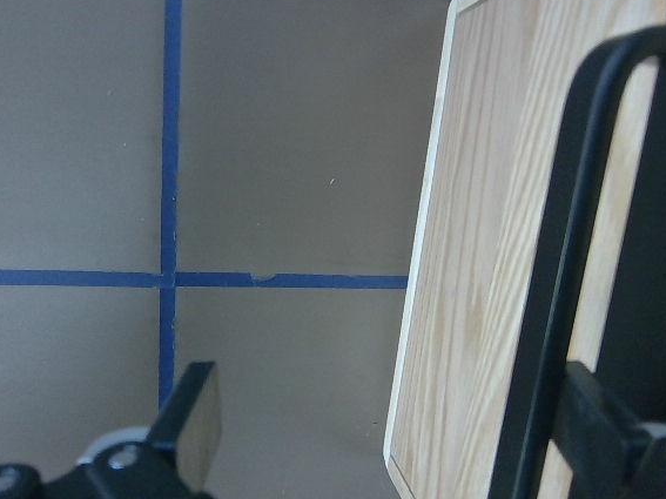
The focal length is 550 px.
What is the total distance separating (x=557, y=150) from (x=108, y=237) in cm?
29.1

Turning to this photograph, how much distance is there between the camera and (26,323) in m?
0.35

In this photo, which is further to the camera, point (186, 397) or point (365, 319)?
point (365, 319)

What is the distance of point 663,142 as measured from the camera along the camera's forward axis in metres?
0.14

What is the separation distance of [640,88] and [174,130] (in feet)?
0.85

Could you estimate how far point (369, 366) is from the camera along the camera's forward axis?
397 mm

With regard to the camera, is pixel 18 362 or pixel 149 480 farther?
pixel 18 362

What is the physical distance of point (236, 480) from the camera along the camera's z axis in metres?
0.39

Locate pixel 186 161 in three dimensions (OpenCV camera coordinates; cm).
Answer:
(-9.2, -5.5, 34.6)

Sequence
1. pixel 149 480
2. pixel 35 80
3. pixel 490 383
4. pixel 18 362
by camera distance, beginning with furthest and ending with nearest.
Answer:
pixel 18 362 > pixel 35 80 > pixel 490 383 > pixel 149 480

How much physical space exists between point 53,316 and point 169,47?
183 millimetres

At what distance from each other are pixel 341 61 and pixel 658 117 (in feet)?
0.79

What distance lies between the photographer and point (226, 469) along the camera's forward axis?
39.1 cm

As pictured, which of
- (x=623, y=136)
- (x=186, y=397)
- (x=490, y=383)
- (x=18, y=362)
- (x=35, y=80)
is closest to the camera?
(x=186, y=397)

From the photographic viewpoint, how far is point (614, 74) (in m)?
0.12

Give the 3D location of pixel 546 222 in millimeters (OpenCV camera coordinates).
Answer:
(52, -7, 132)

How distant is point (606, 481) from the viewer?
0.11 meters

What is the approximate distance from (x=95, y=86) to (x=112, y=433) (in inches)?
8.85

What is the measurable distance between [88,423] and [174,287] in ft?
0.35

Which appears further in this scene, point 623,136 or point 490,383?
point 490,383

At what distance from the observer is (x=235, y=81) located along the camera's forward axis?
342 millimetres

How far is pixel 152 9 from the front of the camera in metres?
0.33

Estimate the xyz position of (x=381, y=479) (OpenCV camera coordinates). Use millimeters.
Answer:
(36, 174, 416)
